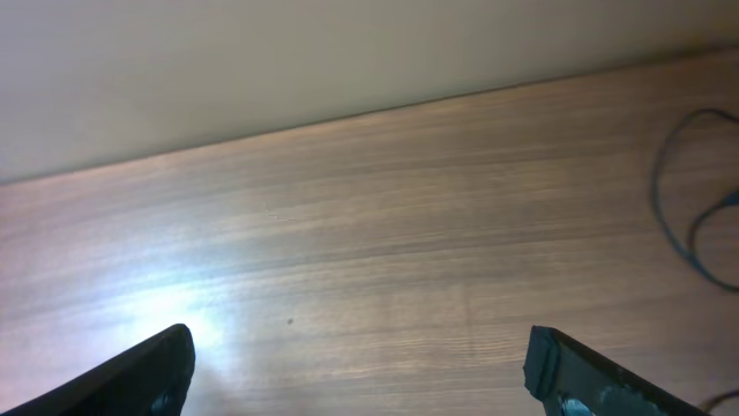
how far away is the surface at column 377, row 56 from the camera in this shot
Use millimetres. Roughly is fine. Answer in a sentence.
The distance between the camera and the surface at column 377, row 56 comes out to 515 mm.
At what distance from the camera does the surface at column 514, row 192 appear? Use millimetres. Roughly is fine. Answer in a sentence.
The image puts the surface at column 514, row 192 at a depth of 523 mm.
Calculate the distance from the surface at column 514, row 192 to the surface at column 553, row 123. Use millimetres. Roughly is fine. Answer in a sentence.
The estimated distance from the surface at column 553, row 123 to the surface at column 514, row 192 is 130 mm.
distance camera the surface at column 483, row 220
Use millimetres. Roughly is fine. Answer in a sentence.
Along the camera's viewing axis, the surface at column 483, row 220 is 515 mm out.
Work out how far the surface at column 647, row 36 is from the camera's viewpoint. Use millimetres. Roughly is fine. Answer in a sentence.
The surface at column 647, row 36 is at a depth of 533 mm.
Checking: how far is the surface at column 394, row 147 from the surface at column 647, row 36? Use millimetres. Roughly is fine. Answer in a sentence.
From the surface at column 394, row 147 to the surface at column 647, row 36 it is 395 mm.
